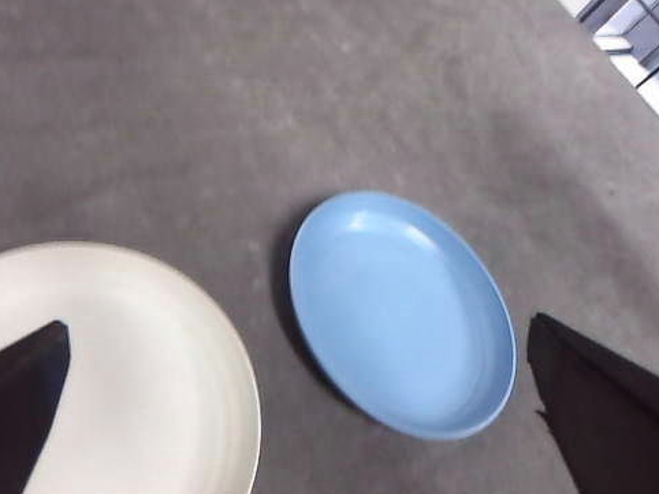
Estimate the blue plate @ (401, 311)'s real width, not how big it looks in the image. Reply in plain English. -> The blue plate @ (401, 311) has a width of 202 mm.
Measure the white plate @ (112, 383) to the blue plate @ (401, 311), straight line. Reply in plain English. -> Taking depth into account, the white plate @ (112, 383) and the blue plate @ (401, 311) are 230 mm apart.
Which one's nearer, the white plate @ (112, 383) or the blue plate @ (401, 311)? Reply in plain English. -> In the comparison between the white plate @ (112, 383) and the blue plate @ (401, 311), the closer to the camera is the white plate.
